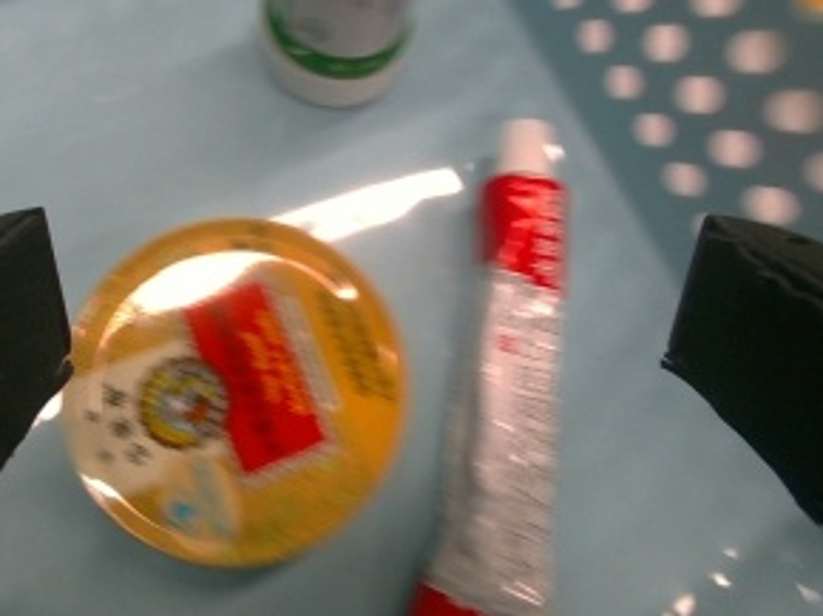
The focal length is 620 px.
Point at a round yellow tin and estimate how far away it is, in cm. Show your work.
Position in the image: (239, 393)
Opposite edges: (234, 220), (234, 563)
Size in pixels = 563 - 220 = 343 px
Physical size ~ 6.9 cm
Depth = focal length * physical size / size in pixels = 620 * 6.9 / 343 = 12.5 cm
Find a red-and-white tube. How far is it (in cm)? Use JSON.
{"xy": [517, 376], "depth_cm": 13.7}
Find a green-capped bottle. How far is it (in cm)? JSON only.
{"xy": [344, 18], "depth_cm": 13.9}
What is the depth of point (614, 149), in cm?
17.1
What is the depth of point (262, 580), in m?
0.135
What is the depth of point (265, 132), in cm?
16.5
